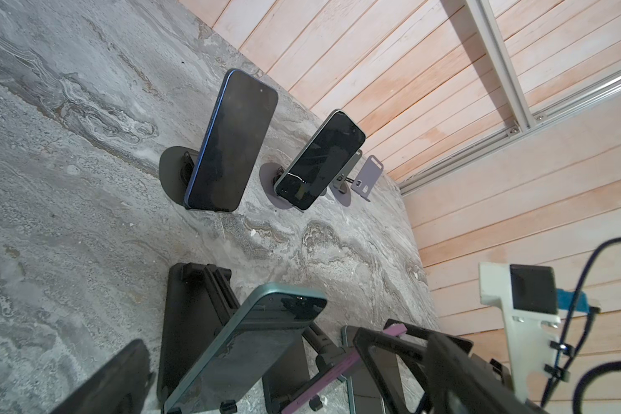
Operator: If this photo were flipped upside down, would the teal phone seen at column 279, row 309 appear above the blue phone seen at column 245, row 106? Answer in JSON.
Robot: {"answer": "yes"}
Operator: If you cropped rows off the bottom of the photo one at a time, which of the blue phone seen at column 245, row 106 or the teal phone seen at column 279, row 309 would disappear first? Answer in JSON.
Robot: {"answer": "the teal phone"}
